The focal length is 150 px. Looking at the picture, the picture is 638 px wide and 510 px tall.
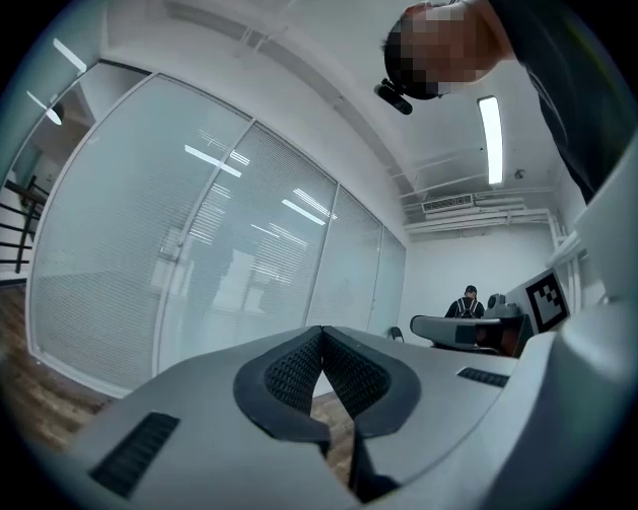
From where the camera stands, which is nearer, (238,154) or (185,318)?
(185,318)

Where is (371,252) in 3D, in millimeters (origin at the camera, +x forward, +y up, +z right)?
(1944, 26, 691)

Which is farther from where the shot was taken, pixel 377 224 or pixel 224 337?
pixel 377 224

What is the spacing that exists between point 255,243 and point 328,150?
1.304m

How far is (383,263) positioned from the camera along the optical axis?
2159mm

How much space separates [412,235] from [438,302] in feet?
4.825

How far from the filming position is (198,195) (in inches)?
30.50

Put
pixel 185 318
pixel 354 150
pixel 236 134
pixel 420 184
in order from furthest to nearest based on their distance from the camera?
pixel 420 184
pixel 354 150
pixel 236 134
pixel 185 318

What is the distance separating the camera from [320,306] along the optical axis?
137.2cm

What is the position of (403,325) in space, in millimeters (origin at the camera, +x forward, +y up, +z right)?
(2478, -1319, 1551)

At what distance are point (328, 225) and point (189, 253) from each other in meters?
1.156

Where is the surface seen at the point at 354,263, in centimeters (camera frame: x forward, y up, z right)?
(170.6, -9.3, 40.2)

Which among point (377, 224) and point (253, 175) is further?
point (377, 224)

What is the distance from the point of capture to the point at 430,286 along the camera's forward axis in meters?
2.432

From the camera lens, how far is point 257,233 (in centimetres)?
104.0

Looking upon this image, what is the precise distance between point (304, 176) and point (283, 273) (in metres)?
0.888

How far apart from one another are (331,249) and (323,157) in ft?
3.231

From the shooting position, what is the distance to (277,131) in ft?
3.643

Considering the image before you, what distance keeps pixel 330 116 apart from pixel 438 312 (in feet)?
11.410

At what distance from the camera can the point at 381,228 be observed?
2.159 m

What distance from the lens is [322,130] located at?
4.778ft

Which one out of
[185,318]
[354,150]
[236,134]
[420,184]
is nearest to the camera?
[185,318]

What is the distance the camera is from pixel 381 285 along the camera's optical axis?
2.111 m
